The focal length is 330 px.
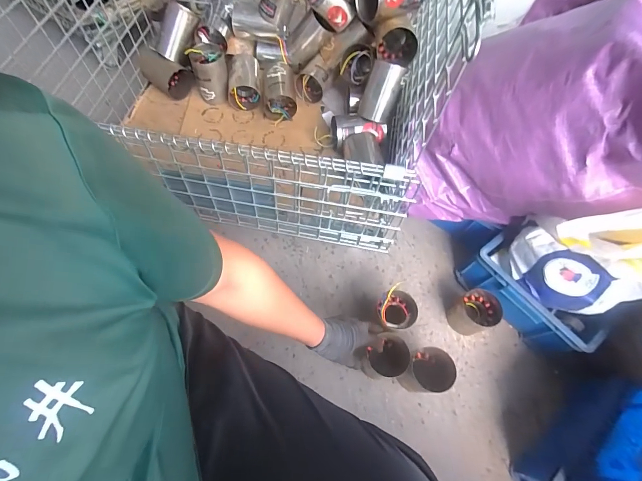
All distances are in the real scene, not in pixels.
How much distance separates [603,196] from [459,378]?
0.49m

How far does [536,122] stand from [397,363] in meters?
0.51

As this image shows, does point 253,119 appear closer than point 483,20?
No

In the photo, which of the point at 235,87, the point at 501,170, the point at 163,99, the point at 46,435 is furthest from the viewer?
the point at 163,99

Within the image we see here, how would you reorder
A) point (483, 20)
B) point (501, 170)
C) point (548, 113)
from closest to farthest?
point (483, 20), point (548, 113), point (501, 170)

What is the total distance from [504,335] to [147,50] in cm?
126.3

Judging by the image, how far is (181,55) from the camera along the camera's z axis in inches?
35.99

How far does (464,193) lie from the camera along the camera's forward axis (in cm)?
76.3

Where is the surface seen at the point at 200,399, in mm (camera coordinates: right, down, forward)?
(-140, 184, 368)

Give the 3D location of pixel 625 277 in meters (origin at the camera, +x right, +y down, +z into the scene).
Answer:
(0.553, 0.068, 0.640)

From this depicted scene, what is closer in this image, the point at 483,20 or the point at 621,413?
the point at 483,20

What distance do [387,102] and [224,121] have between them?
47.3cm

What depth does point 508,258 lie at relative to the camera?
0.81 m

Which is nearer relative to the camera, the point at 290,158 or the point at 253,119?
the point at 290,158

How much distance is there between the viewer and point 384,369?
2.256ft

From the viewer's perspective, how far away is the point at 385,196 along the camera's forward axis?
25.48 inches

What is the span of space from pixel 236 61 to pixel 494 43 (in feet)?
2.12

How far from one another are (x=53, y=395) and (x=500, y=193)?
2.490 feet

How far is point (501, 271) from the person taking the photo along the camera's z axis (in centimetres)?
79.2

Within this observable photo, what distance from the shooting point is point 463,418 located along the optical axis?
2.552 ft

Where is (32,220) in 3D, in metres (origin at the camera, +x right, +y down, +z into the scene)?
(-0.143, -0.010, 0.155)

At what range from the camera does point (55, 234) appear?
0.16 m

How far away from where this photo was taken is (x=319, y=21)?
2.916 ft
